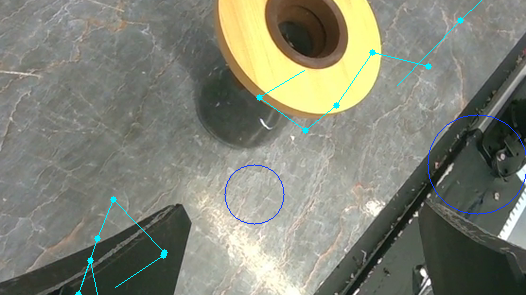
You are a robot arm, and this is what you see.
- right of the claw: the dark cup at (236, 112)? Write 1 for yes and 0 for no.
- 0
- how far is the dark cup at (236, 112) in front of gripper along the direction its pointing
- about 20.0 centimeters
